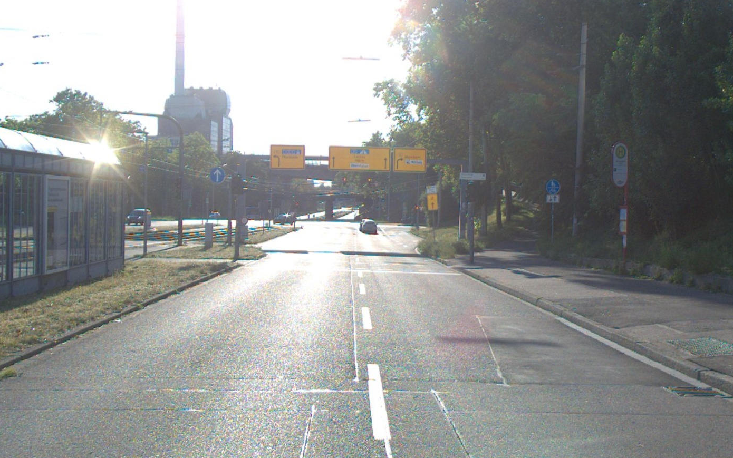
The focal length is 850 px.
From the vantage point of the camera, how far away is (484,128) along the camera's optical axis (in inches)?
2579

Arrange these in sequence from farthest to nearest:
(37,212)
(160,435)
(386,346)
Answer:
(37,212), (386,346), (160,435)

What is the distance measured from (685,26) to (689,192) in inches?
182

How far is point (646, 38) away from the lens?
26030 millimetres

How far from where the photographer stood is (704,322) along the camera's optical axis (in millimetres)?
11867

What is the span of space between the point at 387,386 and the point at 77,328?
5221 mm

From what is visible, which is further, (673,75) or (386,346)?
(673,75)

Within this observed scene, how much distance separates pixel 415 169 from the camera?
62074 millimetres

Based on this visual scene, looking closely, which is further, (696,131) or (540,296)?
(696,131)

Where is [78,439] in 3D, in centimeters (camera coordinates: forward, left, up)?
(600, 197, -138)

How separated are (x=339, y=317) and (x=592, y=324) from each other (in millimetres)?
3937

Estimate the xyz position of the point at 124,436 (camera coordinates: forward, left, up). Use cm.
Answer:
(608, 169, -138)

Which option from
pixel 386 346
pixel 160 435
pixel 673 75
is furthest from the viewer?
pixel 673 75

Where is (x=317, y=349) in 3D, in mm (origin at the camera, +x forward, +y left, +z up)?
(10011, 569, -1343)

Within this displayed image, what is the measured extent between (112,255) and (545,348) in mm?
14616

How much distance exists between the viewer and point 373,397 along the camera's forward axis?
7479 mm

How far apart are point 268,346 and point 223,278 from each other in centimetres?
1173

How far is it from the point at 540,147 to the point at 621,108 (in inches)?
439

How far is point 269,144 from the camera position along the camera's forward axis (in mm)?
61813

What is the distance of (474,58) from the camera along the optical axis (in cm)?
6141

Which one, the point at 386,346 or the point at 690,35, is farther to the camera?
the point at 690,35

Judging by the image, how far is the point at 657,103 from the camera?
24410 mm

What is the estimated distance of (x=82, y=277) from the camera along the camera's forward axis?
1934cm
